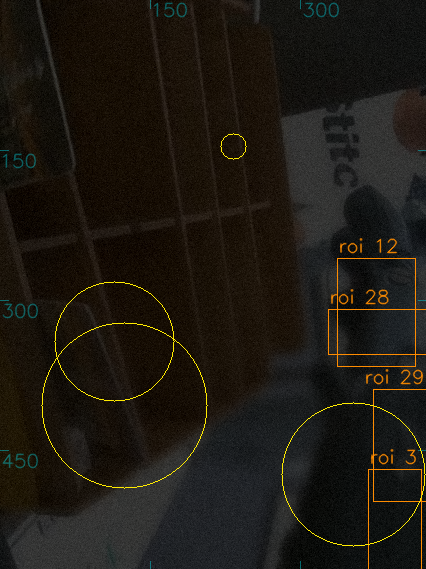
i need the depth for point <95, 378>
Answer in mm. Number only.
152
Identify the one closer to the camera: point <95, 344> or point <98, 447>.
point <95, 344>
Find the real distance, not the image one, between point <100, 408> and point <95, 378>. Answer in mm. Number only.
14
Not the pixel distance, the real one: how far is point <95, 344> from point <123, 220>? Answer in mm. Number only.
100
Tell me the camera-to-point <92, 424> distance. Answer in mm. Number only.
170
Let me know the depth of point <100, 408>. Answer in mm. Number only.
159
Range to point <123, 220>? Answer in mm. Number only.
228
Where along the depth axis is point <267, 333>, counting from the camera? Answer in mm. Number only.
287
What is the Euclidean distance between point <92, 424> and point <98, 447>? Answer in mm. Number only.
40
